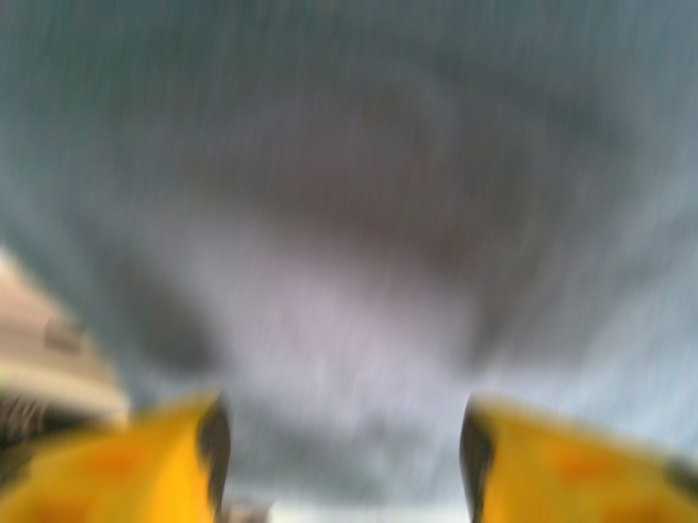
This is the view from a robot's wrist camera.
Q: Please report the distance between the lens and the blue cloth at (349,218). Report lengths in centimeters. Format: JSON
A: {"value_cm": 7.4}
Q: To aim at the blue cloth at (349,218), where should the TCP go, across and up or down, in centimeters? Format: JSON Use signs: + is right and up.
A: {"right_cm": 0.1, "up_cm": 4.7}
